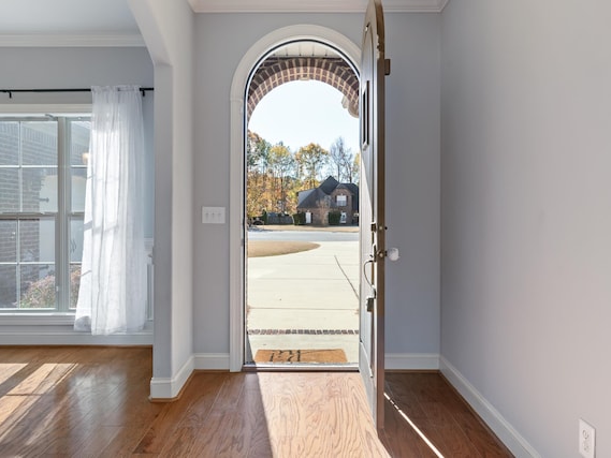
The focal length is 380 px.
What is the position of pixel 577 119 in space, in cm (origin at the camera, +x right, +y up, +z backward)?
(102, 41, -141)

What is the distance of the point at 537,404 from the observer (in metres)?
1.65

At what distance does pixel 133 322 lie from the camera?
3.21 metres

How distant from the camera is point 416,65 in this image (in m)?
2.81

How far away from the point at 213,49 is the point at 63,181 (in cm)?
189

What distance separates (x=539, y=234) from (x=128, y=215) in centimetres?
298

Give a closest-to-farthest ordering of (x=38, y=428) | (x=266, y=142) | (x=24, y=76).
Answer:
1. (x=38, y=428)
2. (x=24, y=76)
3. (x=266, y=142)

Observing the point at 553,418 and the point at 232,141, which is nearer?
the point at 553,418

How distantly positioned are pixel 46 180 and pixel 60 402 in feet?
6.87

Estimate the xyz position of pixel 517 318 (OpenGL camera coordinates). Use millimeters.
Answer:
(1027, -433, -1821)

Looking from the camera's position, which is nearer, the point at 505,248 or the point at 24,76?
the point at 505,248

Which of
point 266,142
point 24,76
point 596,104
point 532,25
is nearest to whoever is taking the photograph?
point 596,104

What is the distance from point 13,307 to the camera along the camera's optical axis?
11.5 feet

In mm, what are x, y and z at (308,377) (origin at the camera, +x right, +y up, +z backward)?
(23, -1074, -2726)

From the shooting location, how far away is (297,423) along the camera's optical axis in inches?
83.1

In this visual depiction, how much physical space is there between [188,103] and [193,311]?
153cm

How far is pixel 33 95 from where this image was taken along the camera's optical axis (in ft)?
10.9

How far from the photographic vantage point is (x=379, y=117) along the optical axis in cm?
202

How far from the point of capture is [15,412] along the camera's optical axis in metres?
2.25

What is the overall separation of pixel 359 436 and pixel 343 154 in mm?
3208

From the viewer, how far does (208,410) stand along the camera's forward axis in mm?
2258

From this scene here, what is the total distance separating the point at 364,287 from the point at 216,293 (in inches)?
43.9

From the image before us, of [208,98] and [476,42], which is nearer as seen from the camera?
[476,42]
